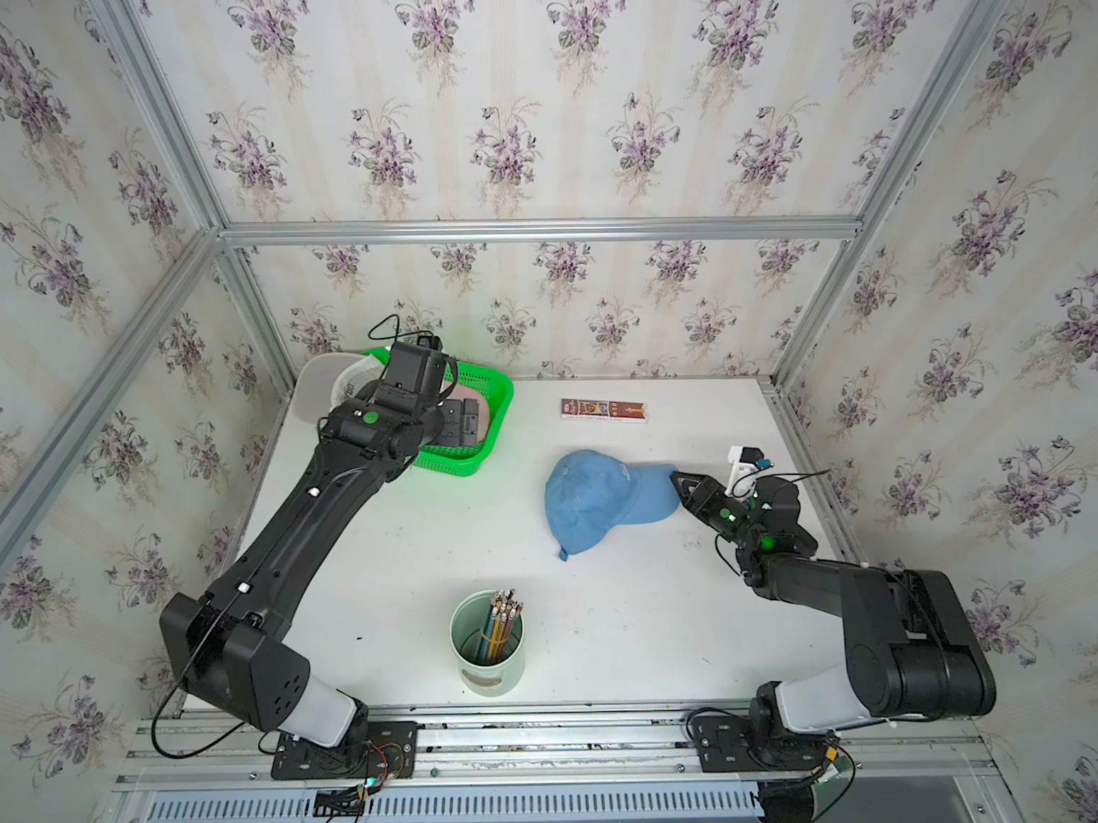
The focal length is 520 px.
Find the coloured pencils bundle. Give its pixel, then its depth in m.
(506, 607), 0.699 m
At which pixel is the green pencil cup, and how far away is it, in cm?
(494, 680), 72.6 cm
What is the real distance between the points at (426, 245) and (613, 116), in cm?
41.1
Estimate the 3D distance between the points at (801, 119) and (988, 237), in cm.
33.5
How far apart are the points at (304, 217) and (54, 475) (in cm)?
59.7
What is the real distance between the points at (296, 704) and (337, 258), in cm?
83.2
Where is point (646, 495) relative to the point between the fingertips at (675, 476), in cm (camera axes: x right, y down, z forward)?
-5.2, 3.4, -0.1
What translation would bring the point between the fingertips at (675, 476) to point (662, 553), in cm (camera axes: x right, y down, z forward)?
-2.2, 13.6, 0.1
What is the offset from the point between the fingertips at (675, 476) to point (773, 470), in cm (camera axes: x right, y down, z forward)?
12.3, -2.0, -10.4
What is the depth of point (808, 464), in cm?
112.3
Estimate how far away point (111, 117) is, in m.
0.719
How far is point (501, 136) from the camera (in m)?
0.875
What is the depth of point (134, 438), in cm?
77.5
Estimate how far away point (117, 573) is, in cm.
73.8
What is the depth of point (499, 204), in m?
0.964
